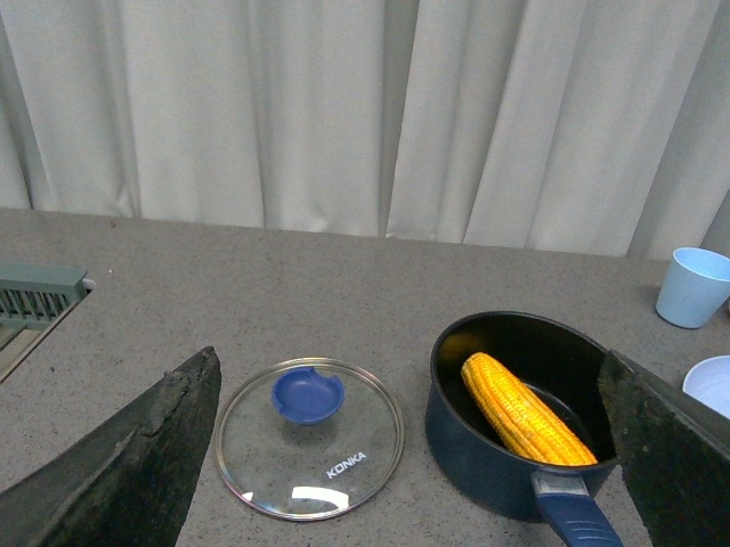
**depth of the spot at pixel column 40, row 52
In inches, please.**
Looks like 23.7 in.

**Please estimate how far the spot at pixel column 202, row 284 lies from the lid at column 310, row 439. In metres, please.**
Approximately 0.286 m.

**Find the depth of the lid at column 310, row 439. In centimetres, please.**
About 40.5 cm.

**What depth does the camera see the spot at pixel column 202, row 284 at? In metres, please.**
It's about 0.595 m away.

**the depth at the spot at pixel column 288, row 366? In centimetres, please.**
47.6 cm.

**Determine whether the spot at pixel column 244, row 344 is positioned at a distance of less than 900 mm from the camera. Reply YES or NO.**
YES

